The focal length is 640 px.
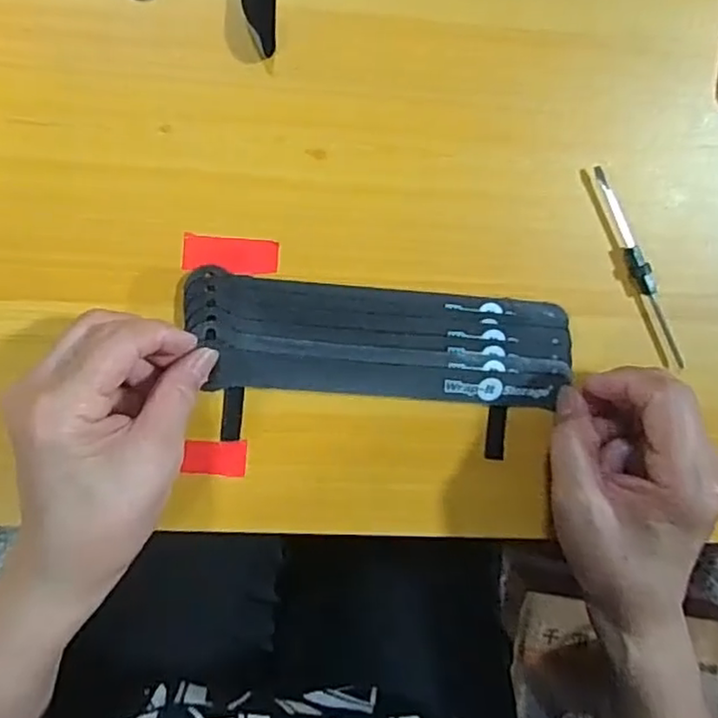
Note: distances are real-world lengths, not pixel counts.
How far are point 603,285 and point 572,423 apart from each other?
0.081 meters

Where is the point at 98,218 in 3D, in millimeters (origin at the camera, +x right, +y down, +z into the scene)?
(-133, -73, 314)

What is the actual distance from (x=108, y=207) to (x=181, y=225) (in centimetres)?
3.8

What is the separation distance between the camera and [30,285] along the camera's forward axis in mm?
313

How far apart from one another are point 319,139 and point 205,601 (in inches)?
11.40

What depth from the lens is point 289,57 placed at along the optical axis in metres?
0.311

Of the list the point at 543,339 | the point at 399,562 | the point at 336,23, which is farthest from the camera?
the point at 399,562

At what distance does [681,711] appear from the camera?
1.133 ft

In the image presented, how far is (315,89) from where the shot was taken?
0.316m

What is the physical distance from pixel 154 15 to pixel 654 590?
36.0 cm

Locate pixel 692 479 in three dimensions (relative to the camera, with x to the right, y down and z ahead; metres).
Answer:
(0.142, 0.048, 0.299)

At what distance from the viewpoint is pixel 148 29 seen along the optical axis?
0.989 ft

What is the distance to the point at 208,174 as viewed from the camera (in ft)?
1.035

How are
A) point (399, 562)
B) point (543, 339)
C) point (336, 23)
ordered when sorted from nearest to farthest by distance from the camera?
point (336, 23), point (543, 339), point (399, 562)

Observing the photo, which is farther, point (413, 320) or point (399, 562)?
point (399, 562)

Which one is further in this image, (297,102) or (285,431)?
(285,431)

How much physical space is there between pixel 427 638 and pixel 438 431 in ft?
0.453

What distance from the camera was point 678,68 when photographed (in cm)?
34.4

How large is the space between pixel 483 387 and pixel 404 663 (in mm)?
177

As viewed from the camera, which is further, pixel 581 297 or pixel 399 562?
pixel 399 562

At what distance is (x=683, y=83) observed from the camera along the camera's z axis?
0.345m

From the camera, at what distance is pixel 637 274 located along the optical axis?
0.349 meters

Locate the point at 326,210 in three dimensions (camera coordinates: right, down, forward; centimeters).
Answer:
(-1.8, -7.9, 32.7)
